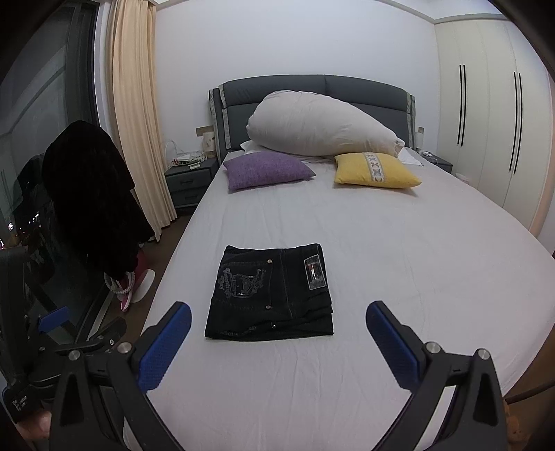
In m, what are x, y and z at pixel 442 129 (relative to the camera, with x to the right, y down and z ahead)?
(1.980, -1.285, 1.742)

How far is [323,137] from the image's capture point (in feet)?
3.90

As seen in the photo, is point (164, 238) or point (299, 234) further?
point (164, 238)

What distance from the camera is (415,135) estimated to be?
5.767ft

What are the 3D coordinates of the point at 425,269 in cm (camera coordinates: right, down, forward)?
(40.0, 8.8, 47.4)

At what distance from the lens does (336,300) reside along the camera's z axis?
0.44m

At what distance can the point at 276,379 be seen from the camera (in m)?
0.31

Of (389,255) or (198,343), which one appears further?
(389,255)

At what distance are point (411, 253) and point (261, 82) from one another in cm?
173.8

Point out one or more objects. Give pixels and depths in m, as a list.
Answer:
- bed [381, 243]: 0.583 m

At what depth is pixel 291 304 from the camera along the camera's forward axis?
0.41m

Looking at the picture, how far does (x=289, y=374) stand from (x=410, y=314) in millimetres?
280

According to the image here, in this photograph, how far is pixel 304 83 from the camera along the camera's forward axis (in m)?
1.49

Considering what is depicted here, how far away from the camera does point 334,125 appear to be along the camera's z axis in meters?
1.15

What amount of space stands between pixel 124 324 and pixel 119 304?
53.05 inches

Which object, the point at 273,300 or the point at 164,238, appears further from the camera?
the point at 164,238

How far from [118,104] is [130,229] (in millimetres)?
920

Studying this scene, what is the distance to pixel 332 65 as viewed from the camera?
1435 millimetres
